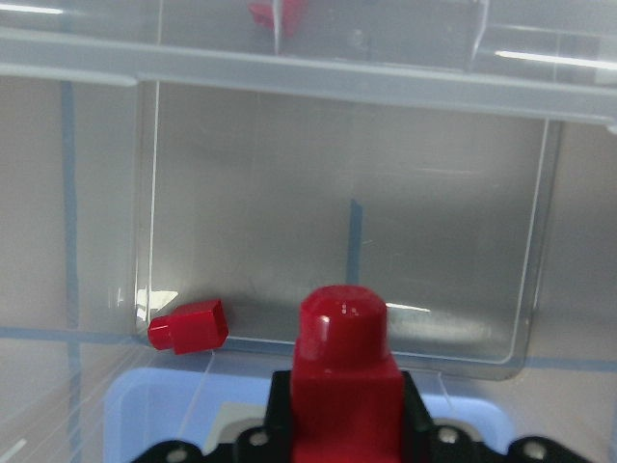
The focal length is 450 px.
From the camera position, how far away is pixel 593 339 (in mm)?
367

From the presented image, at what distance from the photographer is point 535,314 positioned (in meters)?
0.365

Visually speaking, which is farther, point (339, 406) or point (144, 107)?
point (144, 107)

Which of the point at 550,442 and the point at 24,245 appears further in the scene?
the point at 24,245

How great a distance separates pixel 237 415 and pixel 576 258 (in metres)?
0.311

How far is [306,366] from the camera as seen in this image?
0.134 m

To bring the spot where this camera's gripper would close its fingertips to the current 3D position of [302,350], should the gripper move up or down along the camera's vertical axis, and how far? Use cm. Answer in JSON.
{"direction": "up", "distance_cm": 2.1}

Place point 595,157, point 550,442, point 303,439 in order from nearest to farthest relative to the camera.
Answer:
point 550,442
point 303,439
point 595,157

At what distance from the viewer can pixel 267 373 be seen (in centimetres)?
35.0

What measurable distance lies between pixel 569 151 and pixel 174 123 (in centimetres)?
31.1

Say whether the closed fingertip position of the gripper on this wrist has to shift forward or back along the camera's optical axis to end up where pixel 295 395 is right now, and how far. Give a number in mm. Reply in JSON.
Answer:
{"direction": "back", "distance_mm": 32}

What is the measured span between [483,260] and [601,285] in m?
0.099

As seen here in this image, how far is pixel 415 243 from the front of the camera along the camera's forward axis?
35.9cm

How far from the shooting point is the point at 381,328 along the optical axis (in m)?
0.137

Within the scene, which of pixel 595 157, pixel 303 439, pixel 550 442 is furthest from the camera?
pixel 595 157

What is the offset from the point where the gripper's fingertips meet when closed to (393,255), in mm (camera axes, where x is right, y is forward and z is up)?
(54, 200, 39)

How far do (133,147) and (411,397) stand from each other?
0.993 feet

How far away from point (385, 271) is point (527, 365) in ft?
0.472

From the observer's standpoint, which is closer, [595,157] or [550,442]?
[550,442]

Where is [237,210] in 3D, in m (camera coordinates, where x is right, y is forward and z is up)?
(-0.060, 0.359, 0.016)

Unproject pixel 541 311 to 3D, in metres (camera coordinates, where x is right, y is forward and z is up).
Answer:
(0.187, 0.365, -0.065)

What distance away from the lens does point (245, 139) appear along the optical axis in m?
0.352

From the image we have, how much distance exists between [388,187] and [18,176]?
0.299 metres

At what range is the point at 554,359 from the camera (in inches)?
14.55

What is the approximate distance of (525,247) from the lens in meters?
0.358

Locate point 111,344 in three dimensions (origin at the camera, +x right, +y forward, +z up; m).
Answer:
(-0.169, 0.375, -0.096)

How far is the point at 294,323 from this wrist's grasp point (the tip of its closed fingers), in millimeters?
211
